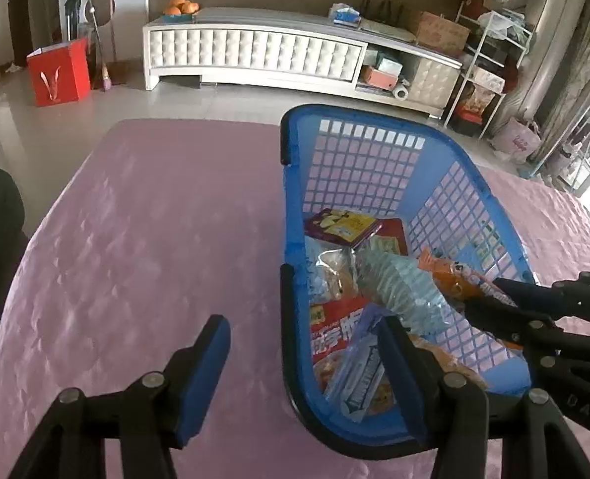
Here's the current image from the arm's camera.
> Which of these is closer to the viewer: the surface at 204,7 or the surface at 447,123?
a. the surface at 204,7 b. the surface at 447,123
a. the surface at 204,7
> How far off is the surface at 47,249 from whoever took this picture?
a. 0.68 metres b. 0.25 metres c. 0.42 metres
b. 0.25 metres
> Of the two, the surface at 396,158 and the surface at 58,370, which is closest to the camera?
a. the surface at 396,158 b. the surface at 58,370
b. the surface at 58,370
